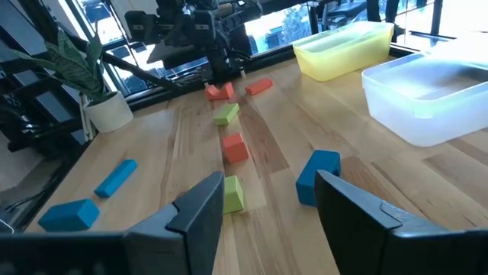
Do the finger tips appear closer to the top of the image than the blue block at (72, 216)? Yes.
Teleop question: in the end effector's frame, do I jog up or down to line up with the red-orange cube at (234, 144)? In the end effector's frame, the vertical direction toward the red-orange cube at (234, 144) is down.
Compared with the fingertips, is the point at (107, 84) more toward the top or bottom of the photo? The point at (107, 84) is closer to the top edge than the fingertips.
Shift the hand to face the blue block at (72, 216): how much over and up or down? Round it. Just 24 cm to the left and 15 cm down.
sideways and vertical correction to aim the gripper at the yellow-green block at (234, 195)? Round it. 3 cm to the left and 10 cm down to line up with the yellow-green block at (234, 195).
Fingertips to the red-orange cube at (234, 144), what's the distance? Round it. roughly 25 cm
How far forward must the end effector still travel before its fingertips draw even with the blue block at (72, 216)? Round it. 17 cm more.
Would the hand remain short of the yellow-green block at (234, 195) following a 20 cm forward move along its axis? No
